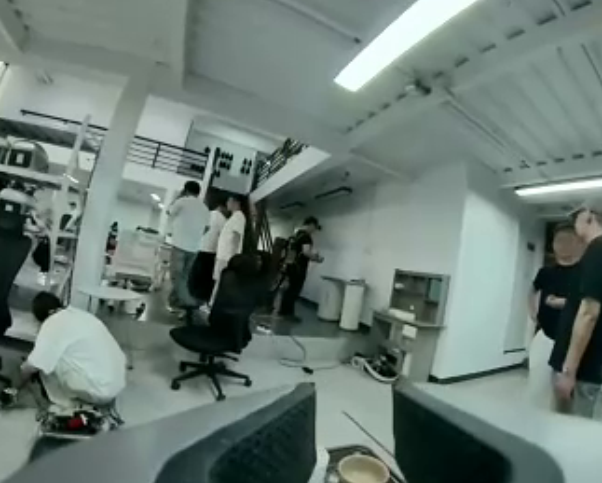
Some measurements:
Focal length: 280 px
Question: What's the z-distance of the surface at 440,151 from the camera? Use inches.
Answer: 124.8 in

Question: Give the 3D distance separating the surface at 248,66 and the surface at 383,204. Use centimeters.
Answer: 290.8 cm

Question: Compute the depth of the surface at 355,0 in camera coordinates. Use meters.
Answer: 1.521 m

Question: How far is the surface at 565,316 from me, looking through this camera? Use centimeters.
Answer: 97.2 cm

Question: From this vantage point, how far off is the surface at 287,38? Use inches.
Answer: 80.3 in

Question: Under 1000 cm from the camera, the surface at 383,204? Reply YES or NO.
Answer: YES

